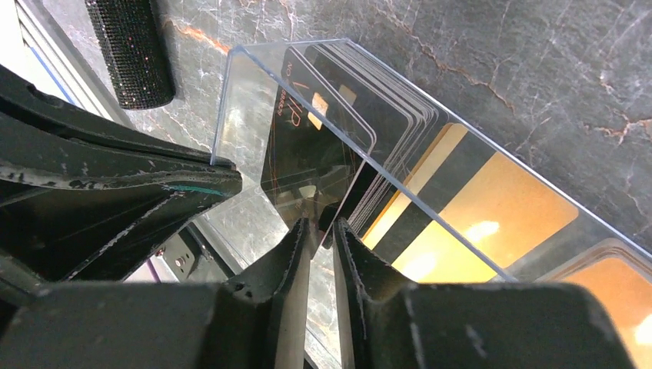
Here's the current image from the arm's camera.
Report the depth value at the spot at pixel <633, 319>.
The spot at pixel <633, 319> sits about 117 millimetres away.
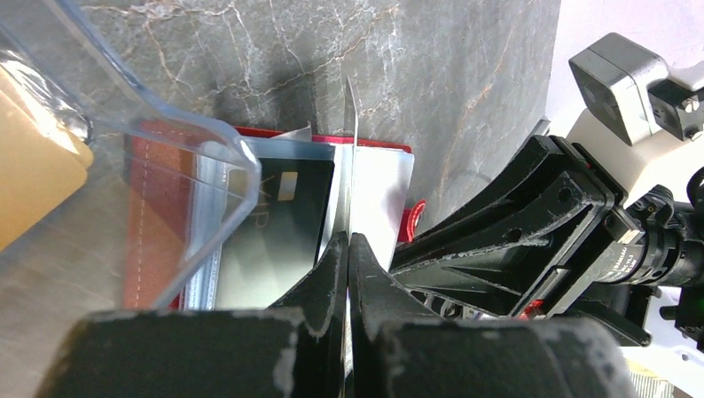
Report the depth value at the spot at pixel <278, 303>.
The spot at pixel <278, 303> sits about 84 millimetres away.
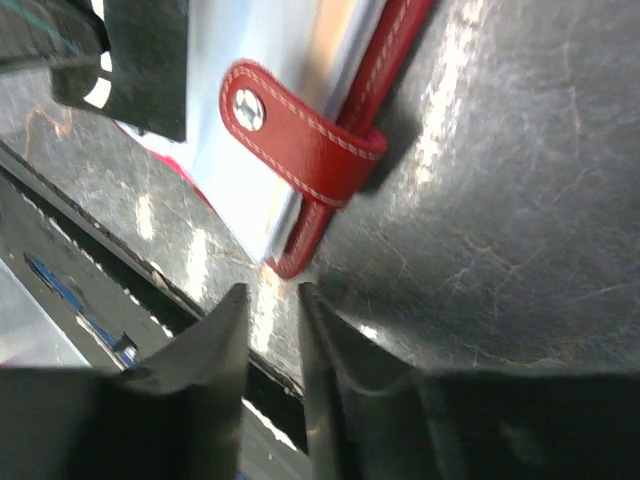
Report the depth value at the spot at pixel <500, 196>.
The spot at pixel <500, 196> sits about 104 millimetres away.
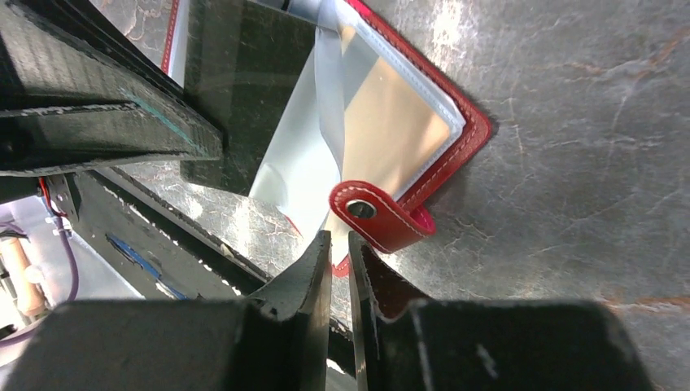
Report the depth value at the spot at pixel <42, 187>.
The spot at pixel <42, 187> sits about 414 millimetres away.
